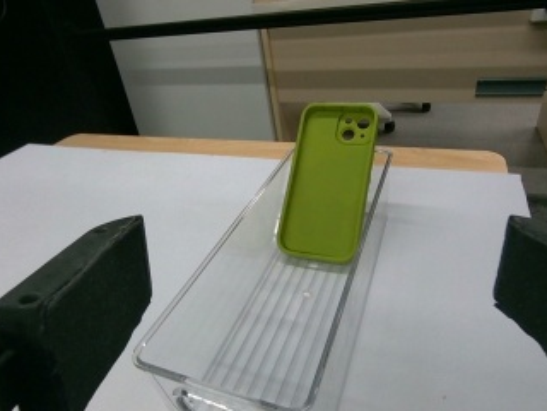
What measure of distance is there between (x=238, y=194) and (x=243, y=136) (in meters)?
1.358

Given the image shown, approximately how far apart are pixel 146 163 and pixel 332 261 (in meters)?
0.366

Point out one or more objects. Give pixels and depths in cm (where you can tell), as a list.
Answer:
- green phone case (329, 180): 34.8 cm
- clear tray (209, 338)

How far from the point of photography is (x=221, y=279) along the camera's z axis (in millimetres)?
268

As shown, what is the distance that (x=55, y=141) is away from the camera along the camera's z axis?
1522 millimetres

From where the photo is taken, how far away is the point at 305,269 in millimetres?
329

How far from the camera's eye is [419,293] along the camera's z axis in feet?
0.947

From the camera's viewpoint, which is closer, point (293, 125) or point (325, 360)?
point (325, 360)

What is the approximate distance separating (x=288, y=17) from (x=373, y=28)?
39.2 cm

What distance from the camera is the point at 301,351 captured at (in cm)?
26.1

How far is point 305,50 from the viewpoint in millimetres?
1455

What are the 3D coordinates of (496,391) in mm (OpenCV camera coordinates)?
(135, 113, 218)

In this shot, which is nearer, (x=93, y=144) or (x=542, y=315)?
(x=542, y=315)

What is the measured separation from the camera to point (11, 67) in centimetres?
134.4

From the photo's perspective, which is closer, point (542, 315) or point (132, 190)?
point (542, 315)

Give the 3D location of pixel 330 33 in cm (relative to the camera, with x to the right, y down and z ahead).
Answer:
(21.6, -64.4, 137.9)

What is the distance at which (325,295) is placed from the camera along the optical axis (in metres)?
0.301

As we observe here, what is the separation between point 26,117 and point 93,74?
30.7 centimetres
